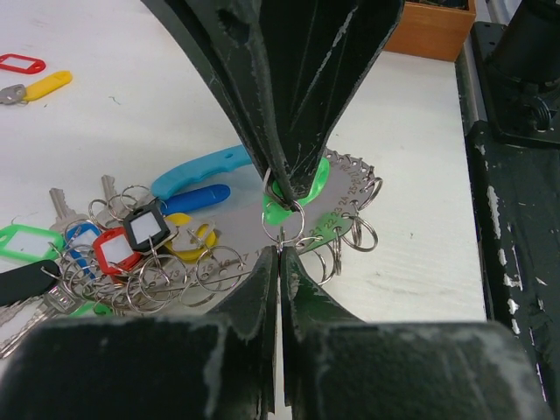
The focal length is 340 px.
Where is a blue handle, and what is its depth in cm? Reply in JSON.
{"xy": [228, 159], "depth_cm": 24.2}
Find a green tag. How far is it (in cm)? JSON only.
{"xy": [275, 214], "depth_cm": 14.7}
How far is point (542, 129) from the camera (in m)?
0.281
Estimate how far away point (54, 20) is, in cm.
37.9
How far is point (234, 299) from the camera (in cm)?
8.9
